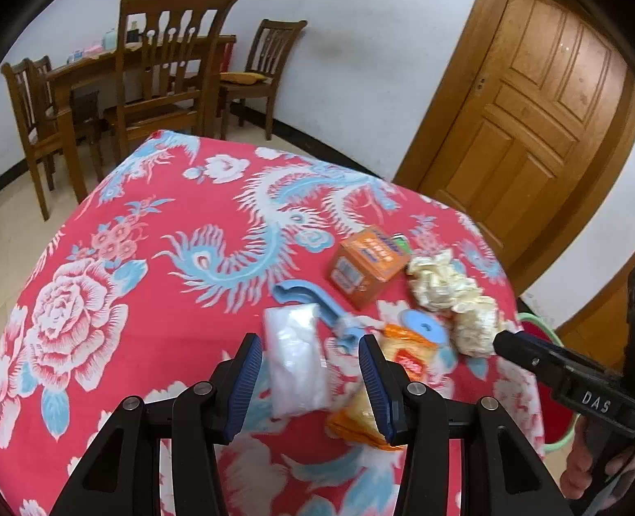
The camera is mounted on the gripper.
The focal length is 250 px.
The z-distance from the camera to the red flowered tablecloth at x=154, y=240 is 19.2 centimetres.
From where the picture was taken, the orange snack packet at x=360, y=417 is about 12.5 centimetres away.
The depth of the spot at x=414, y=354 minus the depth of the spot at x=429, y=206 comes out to -21.7 centimetres.
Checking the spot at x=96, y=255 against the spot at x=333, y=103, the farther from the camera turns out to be the spot at x=333, y=103.
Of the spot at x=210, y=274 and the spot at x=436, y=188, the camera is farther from the spot at x=436, y=188.
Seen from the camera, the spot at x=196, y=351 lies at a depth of 14.5 centimetres.
